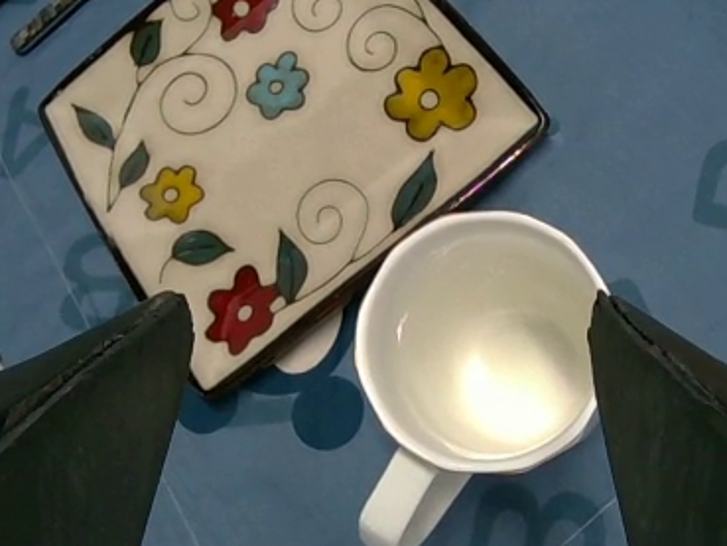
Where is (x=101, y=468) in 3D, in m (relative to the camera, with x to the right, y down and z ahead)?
(-0.035, 0.026, 0.109)

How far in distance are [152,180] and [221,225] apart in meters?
0.052

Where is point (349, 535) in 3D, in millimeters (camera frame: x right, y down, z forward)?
(-6, 117, 352)

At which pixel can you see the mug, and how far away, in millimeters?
[481, 353], 272 millimeters

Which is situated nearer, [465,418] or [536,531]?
[465,418]

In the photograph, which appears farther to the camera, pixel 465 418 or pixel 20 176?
pixel 20 176

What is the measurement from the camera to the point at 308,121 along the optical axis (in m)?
0.401

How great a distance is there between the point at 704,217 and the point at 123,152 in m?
0.304

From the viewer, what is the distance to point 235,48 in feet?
1.403

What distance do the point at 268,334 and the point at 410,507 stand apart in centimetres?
14.5

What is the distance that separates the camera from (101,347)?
0.112 metres

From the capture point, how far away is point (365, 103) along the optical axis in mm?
393

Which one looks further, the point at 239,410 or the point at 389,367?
the point at 239,410

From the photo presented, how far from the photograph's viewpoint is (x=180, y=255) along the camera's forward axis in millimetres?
403

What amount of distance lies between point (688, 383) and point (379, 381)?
161 millimetres

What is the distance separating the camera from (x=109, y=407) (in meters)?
0.111

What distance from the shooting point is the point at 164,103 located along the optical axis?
434mm

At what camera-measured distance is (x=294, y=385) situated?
376 millimetres
